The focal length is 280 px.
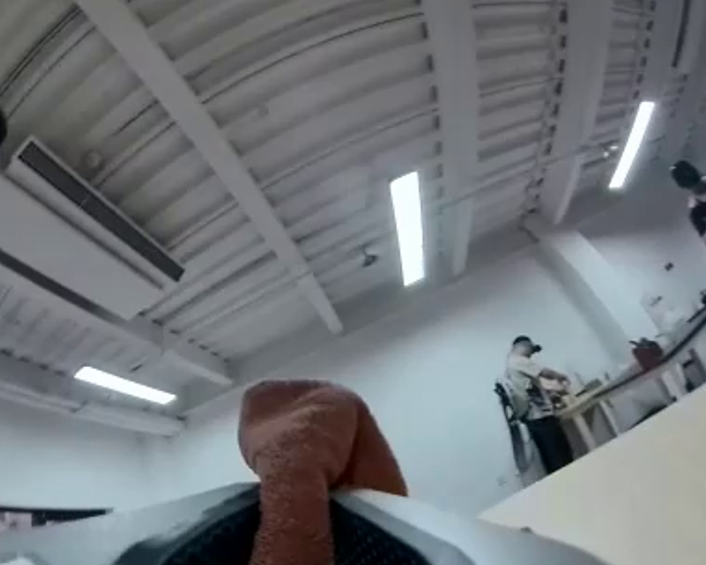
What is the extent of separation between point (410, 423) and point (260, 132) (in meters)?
3.188

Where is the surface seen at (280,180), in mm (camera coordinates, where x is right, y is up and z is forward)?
(-557, 840, 2222)

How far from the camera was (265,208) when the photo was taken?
6.802 ft

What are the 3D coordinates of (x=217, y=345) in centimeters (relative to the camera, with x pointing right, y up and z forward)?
(-180.6, -80.0, 338.2)

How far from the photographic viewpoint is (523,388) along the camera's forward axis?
231.9 cm

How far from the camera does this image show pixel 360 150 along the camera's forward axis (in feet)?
7.681

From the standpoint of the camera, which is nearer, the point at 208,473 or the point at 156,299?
the point at 156,299

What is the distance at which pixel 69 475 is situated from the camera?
1.921 m

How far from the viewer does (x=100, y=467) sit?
2427mm

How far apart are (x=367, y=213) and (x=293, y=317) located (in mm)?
1670

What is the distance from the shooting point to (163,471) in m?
3.181

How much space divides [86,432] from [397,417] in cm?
447.2

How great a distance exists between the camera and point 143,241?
1710mm

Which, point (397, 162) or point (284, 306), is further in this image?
point (284, 306)

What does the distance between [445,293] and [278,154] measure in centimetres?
267.6

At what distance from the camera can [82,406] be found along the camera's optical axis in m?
2.299

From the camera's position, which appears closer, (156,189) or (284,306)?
(156,189)

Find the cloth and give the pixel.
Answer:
[299, 430]
